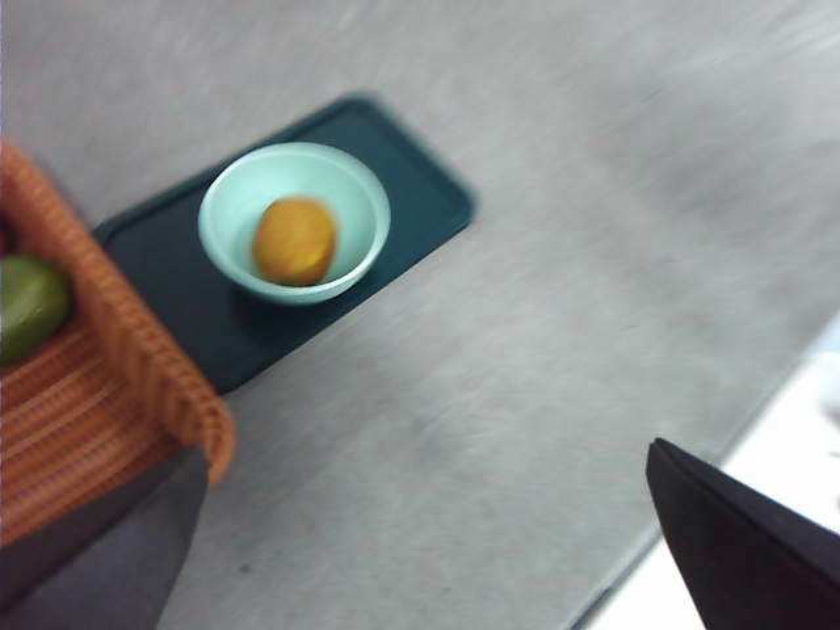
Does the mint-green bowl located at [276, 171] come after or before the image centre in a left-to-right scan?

before

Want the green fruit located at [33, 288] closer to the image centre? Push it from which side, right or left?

left

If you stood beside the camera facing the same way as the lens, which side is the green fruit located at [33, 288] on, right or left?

left

